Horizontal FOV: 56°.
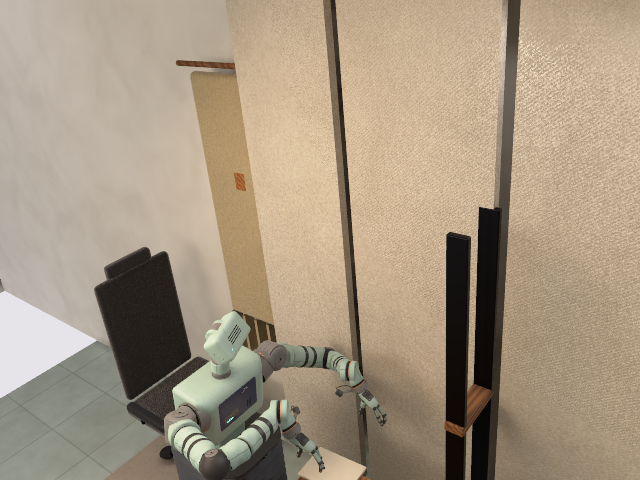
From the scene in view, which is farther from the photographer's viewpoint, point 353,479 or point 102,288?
point 102,288

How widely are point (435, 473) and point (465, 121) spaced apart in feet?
5.050

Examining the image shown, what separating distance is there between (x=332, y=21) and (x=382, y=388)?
147.5 cm

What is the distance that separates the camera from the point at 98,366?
4.316 metres

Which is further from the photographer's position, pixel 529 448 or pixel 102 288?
pixel 102 288

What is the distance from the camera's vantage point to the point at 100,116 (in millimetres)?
3304

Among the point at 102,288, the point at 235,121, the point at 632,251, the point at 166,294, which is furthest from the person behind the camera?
the point at 166,294

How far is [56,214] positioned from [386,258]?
2854 millimetres

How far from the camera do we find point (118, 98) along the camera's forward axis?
10.262 ft

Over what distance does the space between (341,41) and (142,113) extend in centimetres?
147.5

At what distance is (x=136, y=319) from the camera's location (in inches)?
120.05

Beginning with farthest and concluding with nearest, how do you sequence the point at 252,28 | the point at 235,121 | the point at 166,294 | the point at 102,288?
the point at 166,294 → the point at 102,288 → the point at 235,121 → the point at 252,28

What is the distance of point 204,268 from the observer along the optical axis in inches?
129.21

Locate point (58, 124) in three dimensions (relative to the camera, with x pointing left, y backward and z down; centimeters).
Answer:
(158.6, -362.6, -70.1)

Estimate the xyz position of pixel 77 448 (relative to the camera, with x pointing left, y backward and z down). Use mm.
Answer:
(1461, -3601, 1256)

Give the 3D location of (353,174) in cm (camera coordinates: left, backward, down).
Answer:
(-12.0, -214.3, -23.5)

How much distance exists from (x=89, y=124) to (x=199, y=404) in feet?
6.712

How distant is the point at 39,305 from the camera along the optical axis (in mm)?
5080

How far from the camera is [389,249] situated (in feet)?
7.163

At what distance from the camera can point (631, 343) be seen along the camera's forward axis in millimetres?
1753

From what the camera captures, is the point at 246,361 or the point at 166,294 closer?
the point at 246,361

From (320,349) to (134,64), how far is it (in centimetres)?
165.8

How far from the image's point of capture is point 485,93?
5.632ft
